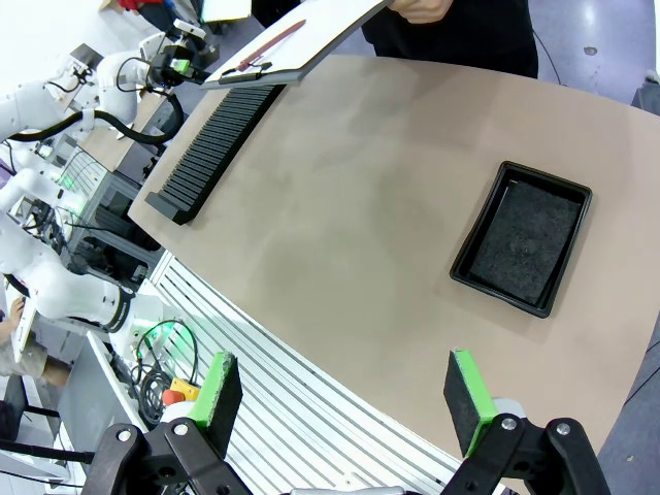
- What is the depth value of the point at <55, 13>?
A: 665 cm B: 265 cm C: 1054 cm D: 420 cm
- B
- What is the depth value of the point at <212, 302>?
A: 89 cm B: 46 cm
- A
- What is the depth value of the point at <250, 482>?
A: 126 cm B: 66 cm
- B
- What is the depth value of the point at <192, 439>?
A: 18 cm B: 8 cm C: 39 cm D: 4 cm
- B
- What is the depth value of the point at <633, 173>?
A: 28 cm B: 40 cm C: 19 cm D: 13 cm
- B
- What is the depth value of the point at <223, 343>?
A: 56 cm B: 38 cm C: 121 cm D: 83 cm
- D
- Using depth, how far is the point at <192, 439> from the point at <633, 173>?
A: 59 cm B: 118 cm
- A
